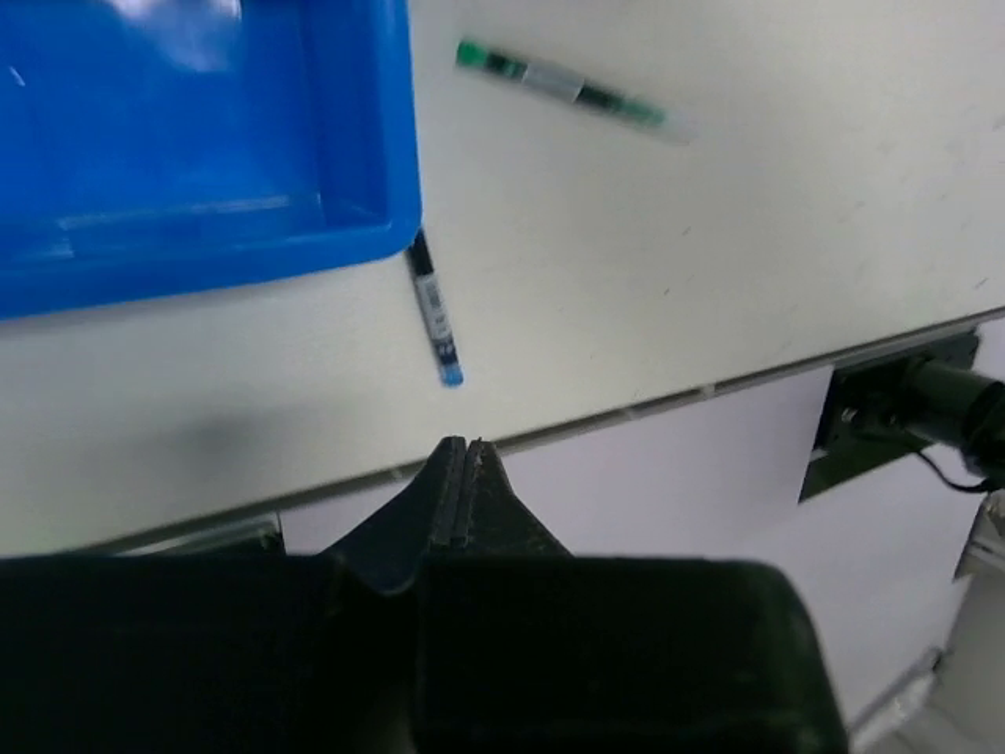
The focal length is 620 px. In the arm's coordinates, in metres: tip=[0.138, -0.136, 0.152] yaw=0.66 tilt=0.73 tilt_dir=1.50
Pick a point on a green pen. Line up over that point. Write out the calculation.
Green pen: at (550, 79)
Spot straight below the gripper: (310, 319)
Error right in the picture ≈ 0.116 m
Error up in the picture ≈ 0.097 m
Picture right, in the arm's axes = (cos(yaw), sin(yaw)) = (cos(0.66), sin(0.66)) = (0.790, 0.613)
Picture up, in the arm's axes = (-sin(yaw), cos(yaw)) = (-0.613, 0.790)
Move = error right × picture right + error up × picture up = 0.116 × (0.790, 0.613) + 0.097 × (-0.613, 0.790) = (0.032, 0.148) m
New position = tip + move = (0.138, -0.136) + (0.032, 0.148) = (0.170, 0.012) m
Distance to move = √(0.032² + 0.148²) = 0.151 m
Lined up before moving (within 0.02 m)? 0.151 ≥ 0.02, so no
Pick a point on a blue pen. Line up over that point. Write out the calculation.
Blue pen: at (424, 275)
Spot straight below the gripper: (310, 319)
Error right in the picture ≈ 0.050 m
Error up in the picture ≈ 0.014 m
Picture right, in the arm's axes = (cos(yaw), sin(yaw)) = (cos(0.66), sin(0.66)) = (0.790, 0.613)
Picture up, in the arm's axes = (-sin(yaw), cos(yaw)) = (-0.613, 0.790)
Move = error right × picture right + error up × picture up = 0.050 × (0.790, 0.613) + 0.014 × (-0.613, 0.790) = (0.031, 0.042) m
New position = tip + move = (0.138, -0.136) + (0.031, 0.042) = (0.169, -0.094) m
Distance to move = √(0.031² + 0.042²) = 0.052 m
Lined up before moving (within 0.02 m)? 0.052 ≥ 0.02, so no
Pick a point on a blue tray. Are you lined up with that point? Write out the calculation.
Blue tray: at (197, 145)
Spot straight below the gripper: (310, 319)
Error right in the picture ≈ -0.035 m
Error up in the picture ≈ 0.070 m
Picture right, in the arm's axes = (cos(yaw), sin(yaw)) = (cos(0.66), sin(0.66)) = (0.790, 0.613)
Picture up, in the arm's axes = (-sin(yaw), cos(yaw)) = (-0.613, 0.790)
Move = error right × picture right + error up × picture up = -0.035 × (0.790, 0.613) + 0.070 × (-0.613, 0.790) = (-0.071, 0.034) m
New position = tip + move = (0.138, -0.136) + (-0.071, 0.034) = (0.067, -0.102) m
Distance to move = √((-0.071)² + 0.034²) = 0.079 m
Lined up (within 0.02 m)? 0.079 ≥ 0.02, so no
